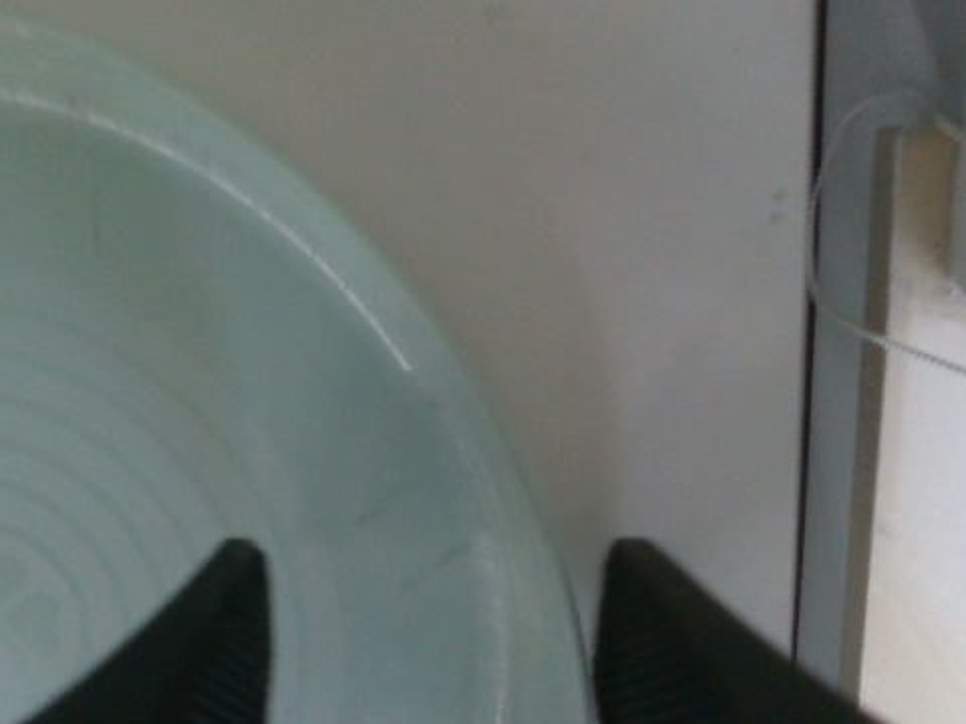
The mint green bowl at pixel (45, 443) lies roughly 3 inches from the fingertips.
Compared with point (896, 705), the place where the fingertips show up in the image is higher.
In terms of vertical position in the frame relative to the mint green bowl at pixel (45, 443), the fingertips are further down.
